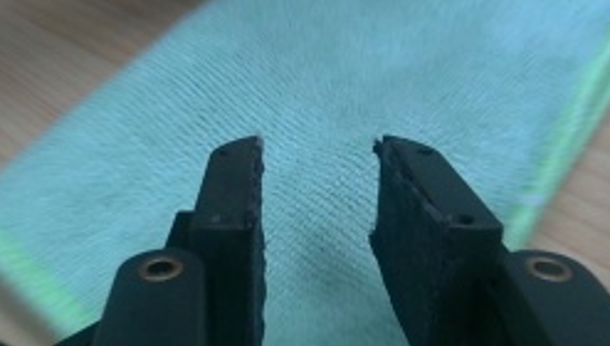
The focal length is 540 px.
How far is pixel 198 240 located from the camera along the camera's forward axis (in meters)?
0.072

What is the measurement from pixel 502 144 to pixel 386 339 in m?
0.070

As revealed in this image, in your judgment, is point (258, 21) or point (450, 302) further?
point (258, 21)

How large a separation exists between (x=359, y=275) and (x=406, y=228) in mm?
39

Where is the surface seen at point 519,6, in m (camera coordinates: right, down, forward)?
(0.073, -0.057, 0.186)

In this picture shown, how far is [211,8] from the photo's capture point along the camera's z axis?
0.190 m

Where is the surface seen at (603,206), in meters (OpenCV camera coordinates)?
(0.078, 0.009, 0.145)

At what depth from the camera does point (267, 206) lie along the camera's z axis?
143mm

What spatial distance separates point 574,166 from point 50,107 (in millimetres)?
160

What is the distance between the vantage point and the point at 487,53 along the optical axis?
0.176m

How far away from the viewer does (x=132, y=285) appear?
65 mm

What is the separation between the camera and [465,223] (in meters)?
0.074

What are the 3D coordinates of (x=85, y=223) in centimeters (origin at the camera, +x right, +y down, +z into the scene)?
(-6.0, 1.4, 14.3)

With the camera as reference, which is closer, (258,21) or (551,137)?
(551,137)

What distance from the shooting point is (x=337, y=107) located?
164mm

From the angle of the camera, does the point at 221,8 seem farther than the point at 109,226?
Yes

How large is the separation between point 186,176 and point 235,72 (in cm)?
4.2

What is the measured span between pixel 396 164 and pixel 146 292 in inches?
1.92

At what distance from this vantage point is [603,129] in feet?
0.520

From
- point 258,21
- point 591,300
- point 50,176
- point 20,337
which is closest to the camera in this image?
point 591,300

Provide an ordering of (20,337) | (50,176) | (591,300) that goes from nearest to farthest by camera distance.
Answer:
1. (591,300)
2. (20,337)
3. (50,176)

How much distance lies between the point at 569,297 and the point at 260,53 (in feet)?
0.432

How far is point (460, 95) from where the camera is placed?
0.166 metres
